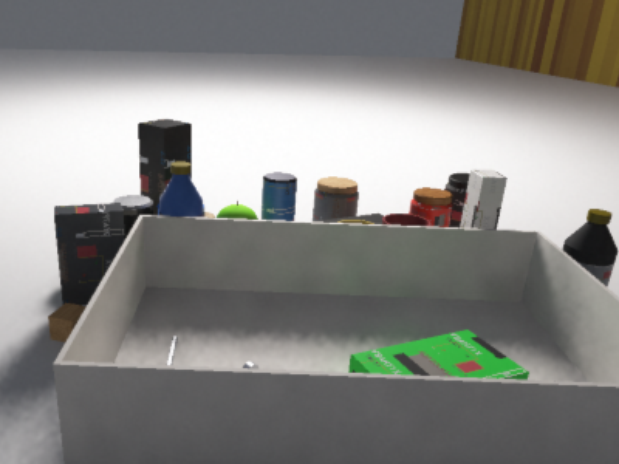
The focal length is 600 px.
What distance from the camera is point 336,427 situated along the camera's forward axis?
1.793 feet

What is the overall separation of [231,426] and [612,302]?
0.475 m

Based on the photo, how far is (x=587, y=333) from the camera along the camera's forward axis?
778 millimetres

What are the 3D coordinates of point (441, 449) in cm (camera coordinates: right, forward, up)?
(12.2, 56.3, -20.3)

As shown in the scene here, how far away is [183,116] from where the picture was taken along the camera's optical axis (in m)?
2.284

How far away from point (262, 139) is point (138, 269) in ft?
3.891

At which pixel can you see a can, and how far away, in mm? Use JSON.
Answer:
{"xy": [279, 197], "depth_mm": 1100}

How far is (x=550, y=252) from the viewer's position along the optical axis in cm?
88.4

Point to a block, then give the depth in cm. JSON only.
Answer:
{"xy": [64, 320], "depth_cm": 73.9}

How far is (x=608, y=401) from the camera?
1.819 ft

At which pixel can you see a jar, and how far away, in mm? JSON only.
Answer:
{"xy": [335, 198], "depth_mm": 1170}

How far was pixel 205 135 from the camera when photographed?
1992mm

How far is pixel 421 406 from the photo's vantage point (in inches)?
21.41

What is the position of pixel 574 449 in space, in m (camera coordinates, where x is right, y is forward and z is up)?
(0.245, 0.572, -0.202)

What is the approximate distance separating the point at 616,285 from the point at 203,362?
734mm

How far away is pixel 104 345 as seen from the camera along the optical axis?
2.171 feet

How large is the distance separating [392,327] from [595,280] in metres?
0.260

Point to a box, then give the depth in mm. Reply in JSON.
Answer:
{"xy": [87, 246], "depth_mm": 784}
